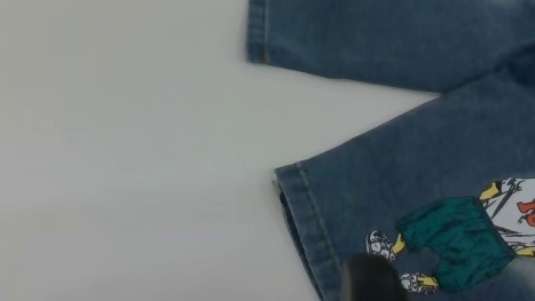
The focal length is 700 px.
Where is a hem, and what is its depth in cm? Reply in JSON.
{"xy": [322, 263], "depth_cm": 46.2}
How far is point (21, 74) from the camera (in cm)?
57.7
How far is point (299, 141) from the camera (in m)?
0.525
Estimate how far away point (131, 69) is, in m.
0.578
